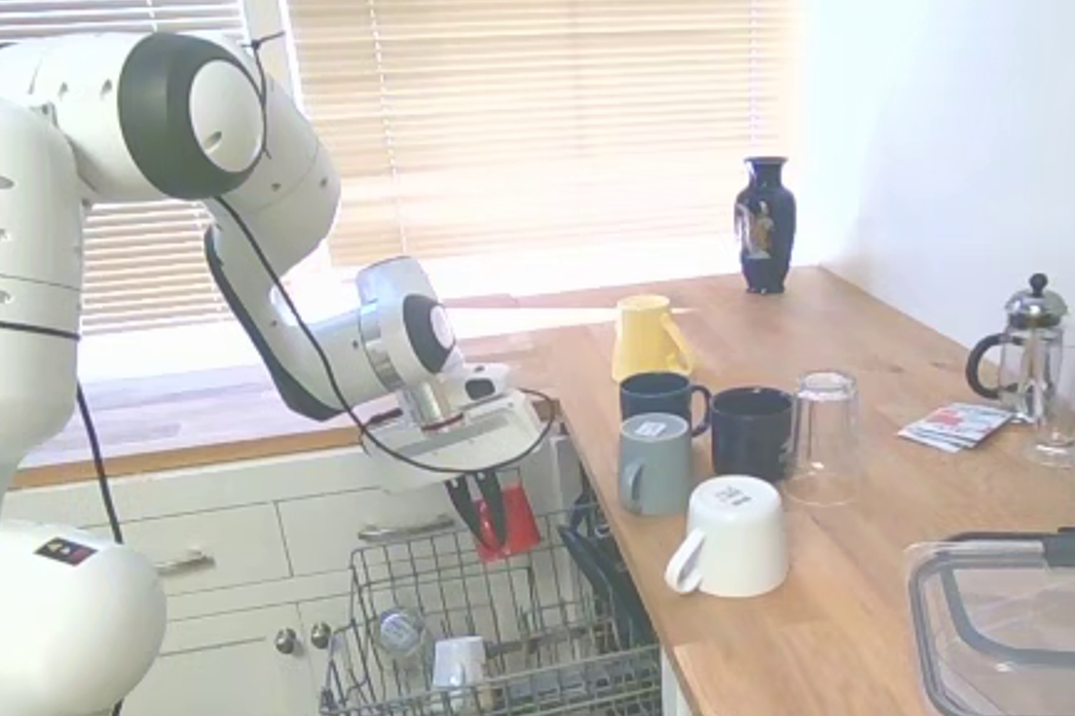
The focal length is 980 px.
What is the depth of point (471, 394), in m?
1.084
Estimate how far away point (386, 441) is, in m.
1.122
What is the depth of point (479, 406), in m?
1.094
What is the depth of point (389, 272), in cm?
103.8
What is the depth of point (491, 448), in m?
1.118
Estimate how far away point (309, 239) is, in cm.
81.7
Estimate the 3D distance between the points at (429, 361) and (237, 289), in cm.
19.9
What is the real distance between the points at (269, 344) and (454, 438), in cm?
25.3
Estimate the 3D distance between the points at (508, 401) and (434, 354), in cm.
12.9
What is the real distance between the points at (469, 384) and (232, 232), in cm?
33.6
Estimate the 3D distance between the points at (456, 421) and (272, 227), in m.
0.363
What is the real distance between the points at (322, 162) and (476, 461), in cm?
42.5
